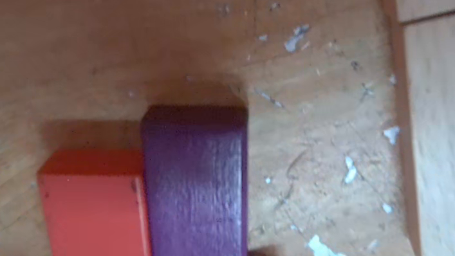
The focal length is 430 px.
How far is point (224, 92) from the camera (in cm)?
13.0
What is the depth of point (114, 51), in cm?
12.4
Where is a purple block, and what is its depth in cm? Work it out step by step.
Pixel: (193, 139)
Edge pixels: (147, 205), (246, 205)
Size in pixels = 246 - 147 = 99 px
Actual size ≈ 2.9 cm
Distance = focal length · actual size / size in pixels = 430 · 2.9 / 99 = 12.6 cm
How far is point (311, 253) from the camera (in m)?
0.152
